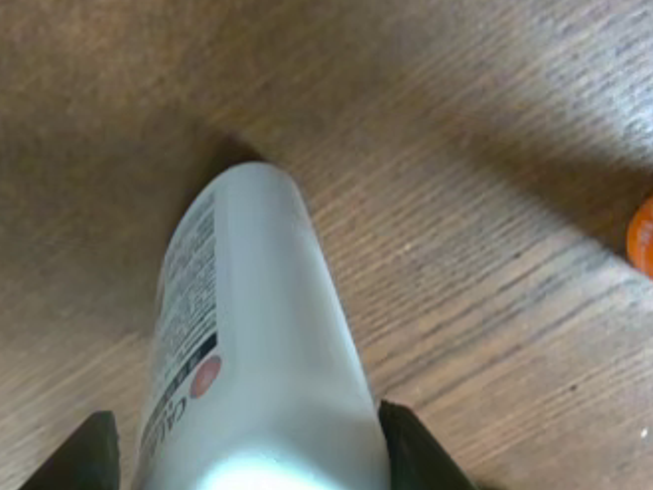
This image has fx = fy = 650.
Prompt: Depth estimate for pixel [652, 324], please. Report lengths in m.
Response: 0.192 meters

Prompt: Check whether pixel [461, 167] lies at a greater depth than pixel [245, 229].
Response: yes

Prompt: Tell me by how much pixel [602, 268] is farther from the camera than pixel [308, 104]. Report lengths in m.
Response: 0.028 meters

Prompt: Estimate the distance between the camera and pixel [167, 108]. Report lengths in m.
Response: 0.151 meters

Prompt: Can you tell how far pixel [618, 221] is from the camera? Report lengths in m.
Response: 0.177 meters

Prompt: Tell me how far it is between pixel [461, 167] and pixel [245, 229]. Report lengths in m.
Response: 0.063 meters

Prompt: Pixel [618, 221] from pixel [167, 108], distance? Report lengths in m.
Response: 0.117 meters

